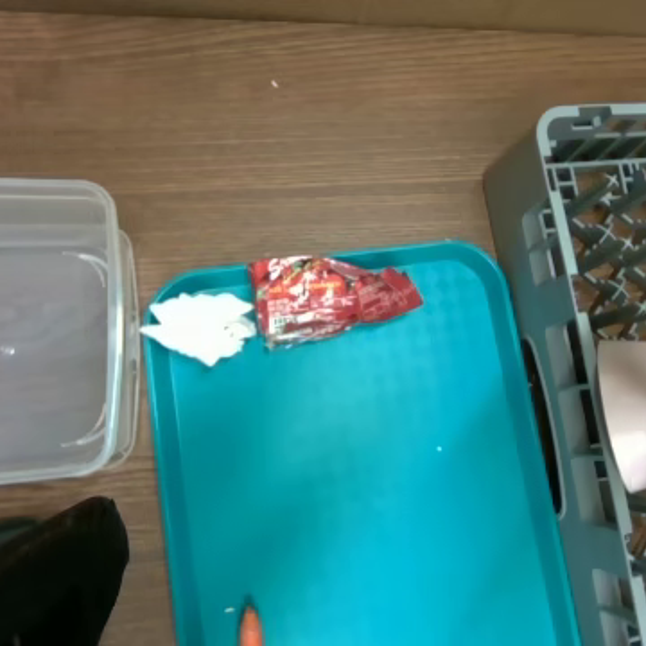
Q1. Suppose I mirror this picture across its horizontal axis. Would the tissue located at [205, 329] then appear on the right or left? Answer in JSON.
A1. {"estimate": "left"}

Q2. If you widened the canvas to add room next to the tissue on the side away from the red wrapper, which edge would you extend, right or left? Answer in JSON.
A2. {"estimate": "left"}

